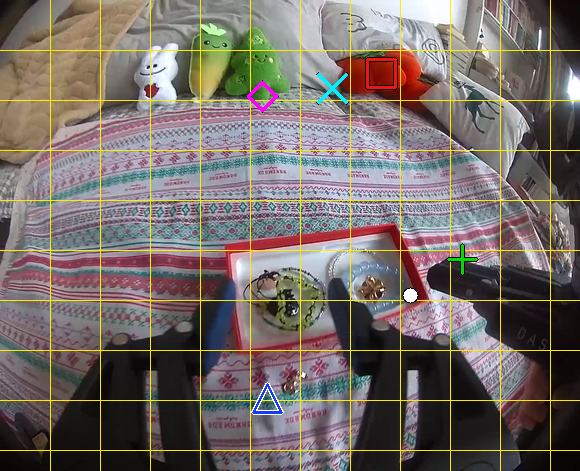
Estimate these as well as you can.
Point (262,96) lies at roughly 19.4 inches from the camera.
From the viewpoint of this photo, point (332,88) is 25.3 inches away.
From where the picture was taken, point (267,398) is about 6.2 inches away.
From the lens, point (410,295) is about 7.5 inches away.
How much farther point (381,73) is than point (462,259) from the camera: 10.7 inches.
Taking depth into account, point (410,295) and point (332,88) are 28.0 inches apart.
